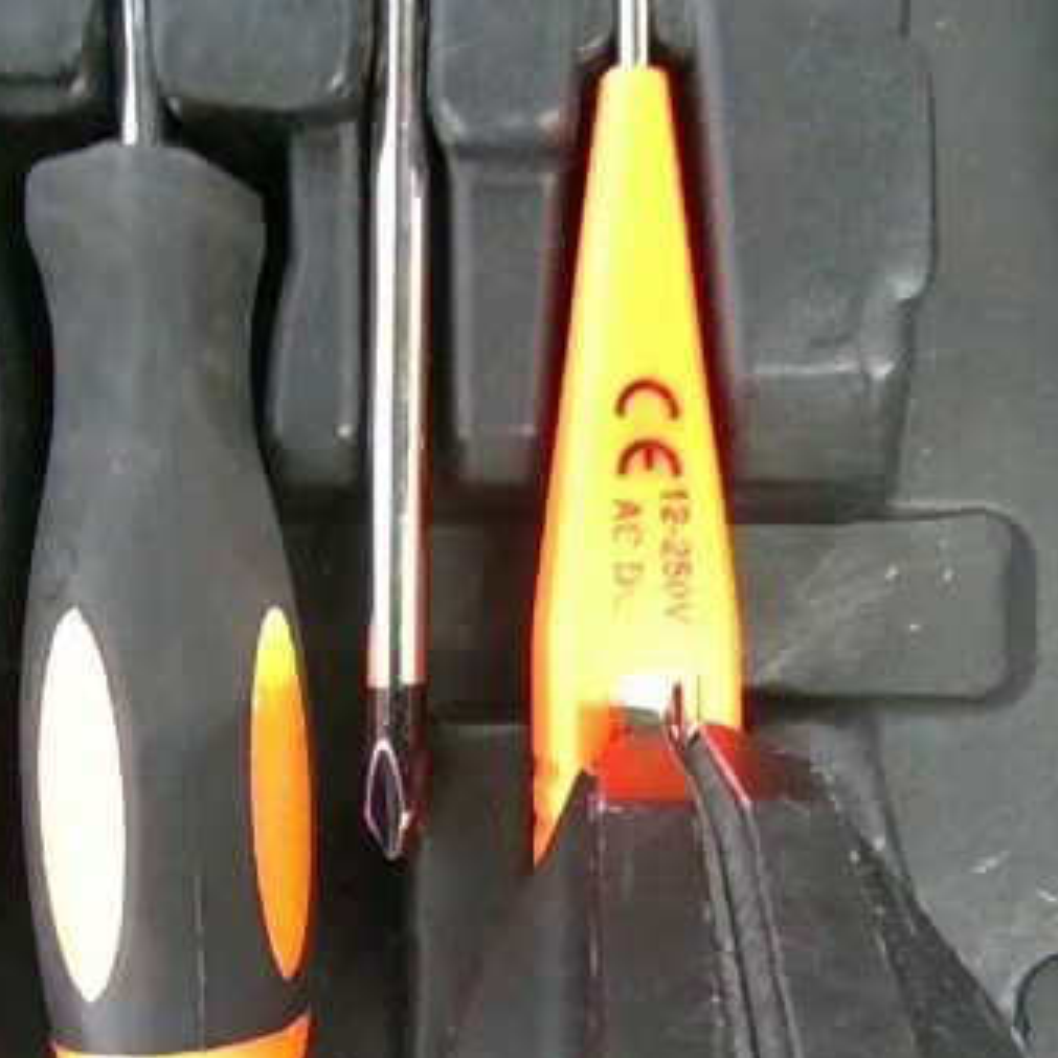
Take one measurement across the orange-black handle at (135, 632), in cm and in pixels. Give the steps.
True size ≈ 2.1 cm
Edges: (26, 638), (299, 625)
Apparent size = √((299 − 26)² + (638 − 625)²) = 273 px
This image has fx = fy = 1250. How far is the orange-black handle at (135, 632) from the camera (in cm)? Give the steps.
Distance from the camera = focal length × true size ÷ apparent size = 1250 × 2.1 ÷ 273 = 9.6 cm
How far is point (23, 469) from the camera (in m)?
0.102
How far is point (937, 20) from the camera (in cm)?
11.9
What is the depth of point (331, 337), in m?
0.105
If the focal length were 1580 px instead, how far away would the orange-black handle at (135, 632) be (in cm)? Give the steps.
Distance from the camera = focal length × true size ÷ apparent size = 1580 × 2.1 ÷ 273 = 12.2 cm
